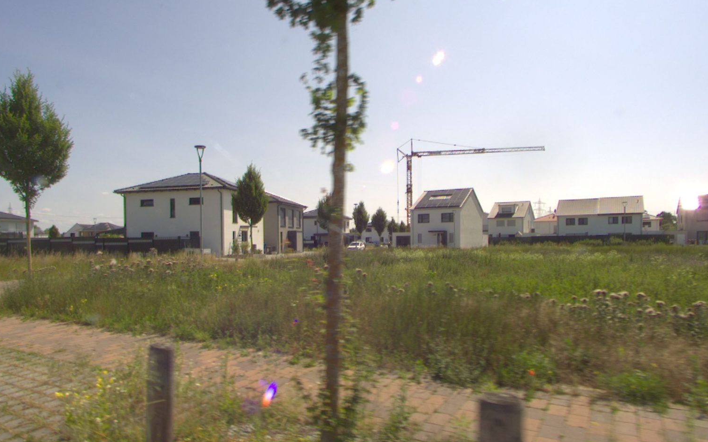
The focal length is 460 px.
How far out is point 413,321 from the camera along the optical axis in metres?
5.69

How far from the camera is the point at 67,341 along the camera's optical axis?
21.9 ft

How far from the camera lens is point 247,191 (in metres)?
26.8

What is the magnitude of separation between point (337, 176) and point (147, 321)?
6.03 meters

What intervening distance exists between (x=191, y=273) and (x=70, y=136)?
21.3 feet

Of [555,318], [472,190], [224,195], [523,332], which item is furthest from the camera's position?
[472,190]

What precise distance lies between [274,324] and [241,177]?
21.8 metres

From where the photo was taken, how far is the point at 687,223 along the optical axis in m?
83.4

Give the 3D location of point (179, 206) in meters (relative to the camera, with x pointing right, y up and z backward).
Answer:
(-16.29, 1.32, -42.22)

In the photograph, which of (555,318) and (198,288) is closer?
(555,318)

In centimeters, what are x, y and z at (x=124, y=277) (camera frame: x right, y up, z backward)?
(-494, -116, -959)

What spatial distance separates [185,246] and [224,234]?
3705 mm

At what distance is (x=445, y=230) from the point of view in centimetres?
6862

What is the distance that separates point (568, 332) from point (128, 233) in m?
45.1

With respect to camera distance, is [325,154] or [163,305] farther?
[163,305]

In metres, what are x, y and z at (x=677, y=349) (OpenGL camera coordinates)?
(3.73, -1.44, -5.50)

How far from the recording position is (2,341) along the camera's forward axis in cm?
670

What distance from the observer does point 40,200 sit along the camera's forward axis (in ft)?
42.8

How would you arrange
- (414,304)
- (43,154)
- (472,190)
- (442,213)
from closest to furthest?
1. (414,304)
2. (43,154)
3. (442,213)
4. (472,190)

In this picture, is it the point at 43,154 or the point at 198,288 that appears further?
the point at 43,154

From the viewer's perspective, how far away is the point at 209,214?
1635 inches

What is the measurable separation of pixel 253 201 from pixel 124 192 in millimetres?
22997

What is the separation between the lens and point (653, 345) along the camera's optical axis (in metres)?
5.02
